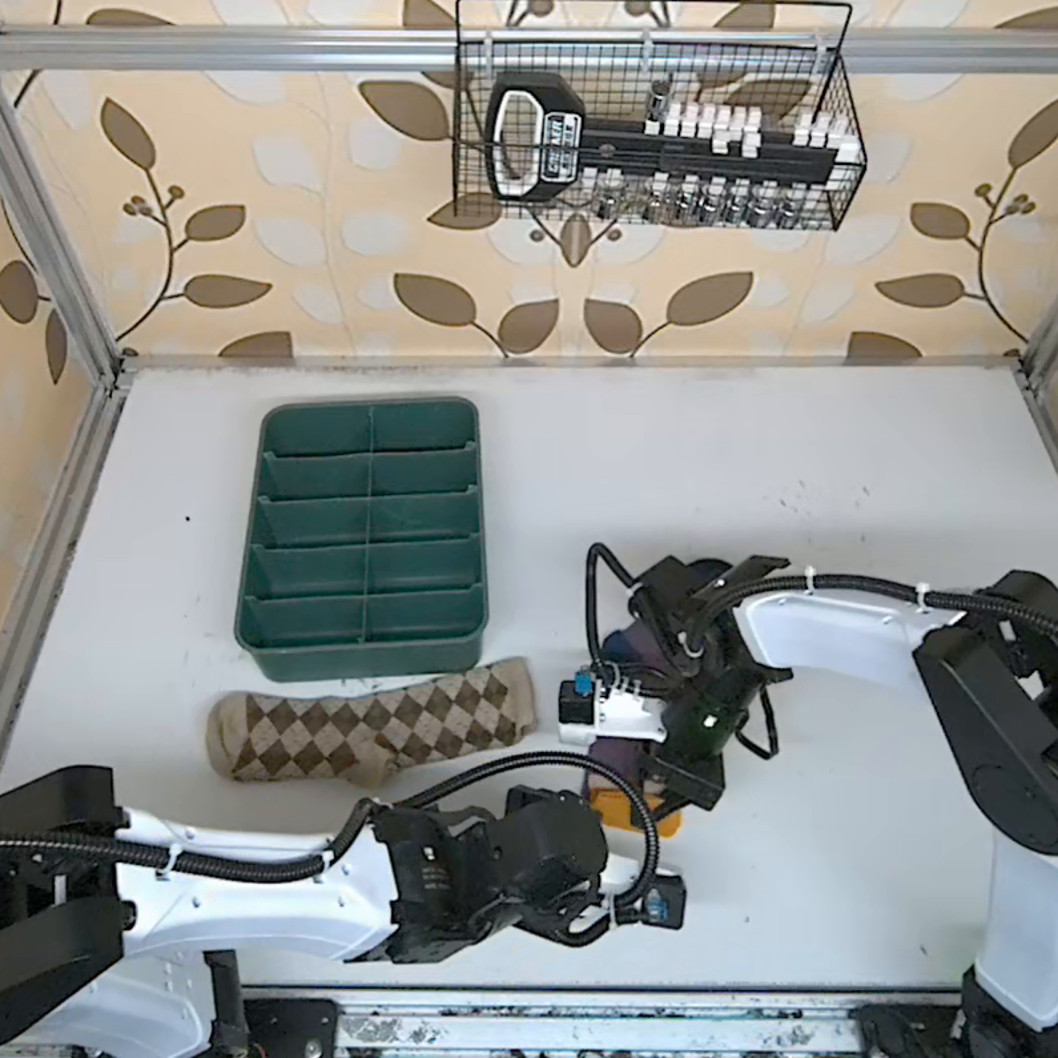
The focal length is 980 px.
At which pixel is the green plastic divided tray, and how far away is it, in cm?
(363, 554), 97.0 cm
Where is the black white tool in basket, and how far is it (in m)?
(542, 144), 0.851 m
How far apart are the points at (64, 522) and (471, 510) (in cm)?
48.9
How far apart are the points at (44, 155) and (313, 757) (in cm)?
69.5
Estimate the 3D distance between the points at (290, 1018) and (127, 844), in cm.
38.7
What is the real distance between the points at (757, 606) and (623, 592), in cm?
15.7
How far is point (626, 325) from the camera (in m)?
1.223
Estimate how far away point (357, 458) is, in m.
1.050
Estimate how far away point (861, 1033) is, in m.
0.763
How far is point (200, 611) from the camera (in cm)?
100.8
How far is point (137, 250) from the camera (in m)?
1.134
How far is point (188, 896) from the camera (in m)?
0.473
